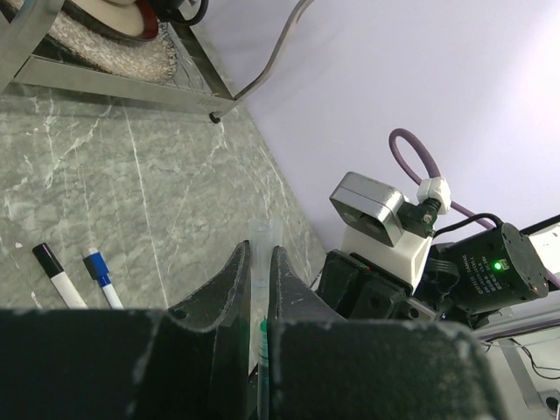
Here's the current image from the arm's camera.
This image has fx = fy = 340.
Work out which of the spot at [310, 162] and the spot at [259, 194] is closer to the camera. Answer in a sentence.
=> The spot at [259, 194] is nearer the lens.
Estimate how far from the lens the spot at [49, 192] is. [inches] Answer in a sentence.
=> It's 13 in away.
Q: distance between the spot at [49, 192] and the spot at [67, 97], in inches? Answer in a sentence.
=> It's about 5 in.
